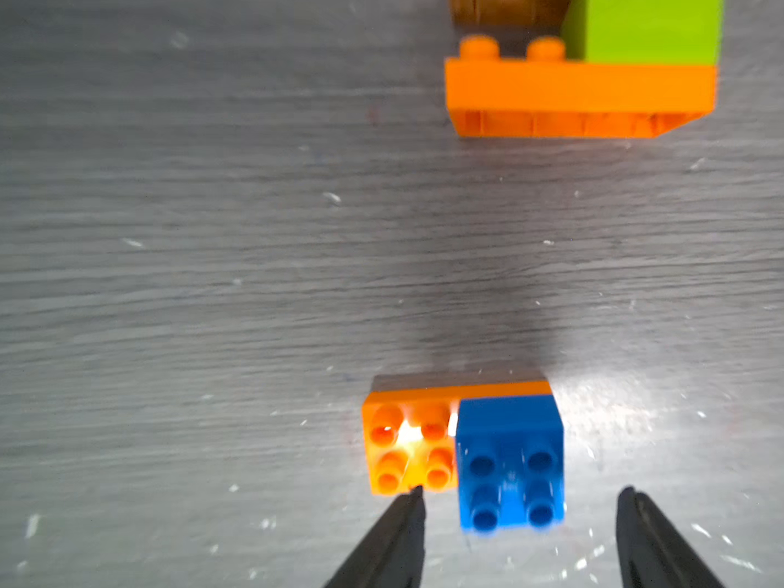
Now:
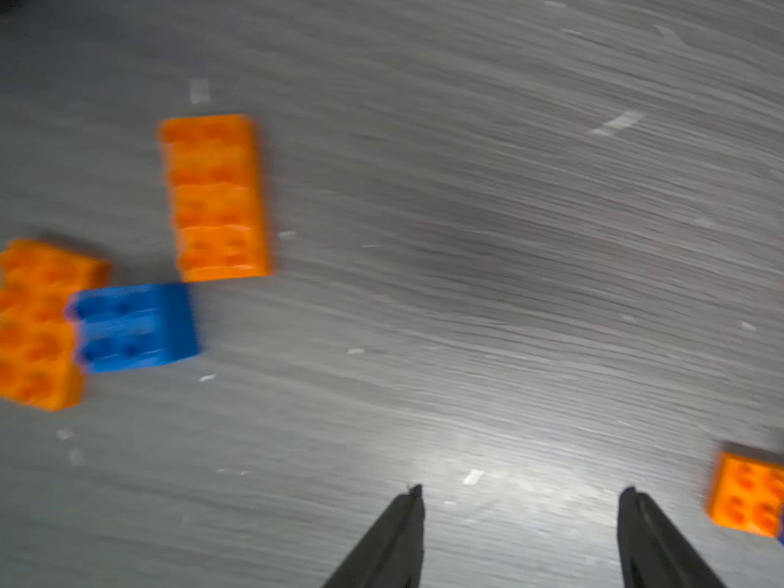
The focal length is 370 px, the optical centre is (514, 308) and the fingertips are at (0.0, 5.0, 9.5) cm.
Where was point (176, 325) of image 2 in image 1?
out of view
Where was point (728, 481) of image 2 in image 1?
[367, 434]
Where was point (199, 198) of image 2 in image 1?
out of view
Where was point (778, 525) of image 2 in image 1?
[451, 475]
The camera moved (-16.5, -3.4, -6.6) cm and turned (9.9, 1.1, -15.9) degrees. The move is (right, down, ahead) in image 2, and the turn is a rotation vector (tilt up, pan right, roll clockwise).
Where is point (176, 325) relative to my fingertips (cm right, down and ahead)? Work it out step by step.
In image 1: out of view, so can't triangulate
Estimated depth ≈ 15.7 cm
Right of the camera = (x − centre x) × depth / focal length = (176 − 514) × 15.7 / 370 = -14.3 cm
Down from the camera = (y − centre y) × depth / focal length = (325 − 308) × 15.7 / 370 = 0.7 cm
From the fingertips = (right, down, depth) − fingertips = (-14.3, 0.7, 15.7) − (0.0, 5.0, 9.5) = (-14.3, -4.3, 6.2) cm
Between the fingers? no
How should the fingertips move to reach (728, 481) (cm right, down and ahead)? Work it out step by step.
In image 1: (367, 434)
Lens distortion: small
With the camera's turn undone = (367, 434) rotated by (-9.9, -1.1, 15.9) degrees = (308, 460)
Disparity in x = 308 − 728 = -420 px
Pixels from centre = 308 − 514 = -206 px
Depth = (focal length × move right − pixels from centre × move ahead) / disparity = (370 × (-16.5) − (-206) × (-6.6)) / (-420) = (-6105 − 1359.6) / (-420) = -7464.6 / (-420) = 17.8 cm
Right of the camera ≈ 10.3 cm
Down from the camera ≈ 7.8 cm
From the fingertips = (right, down, depth) − fingertips = (10.3, 7.8, 17.8) − (0.0, 5.0, 9.5) = (10.3, 2.8, 8.3) cm
Between the fingers? no
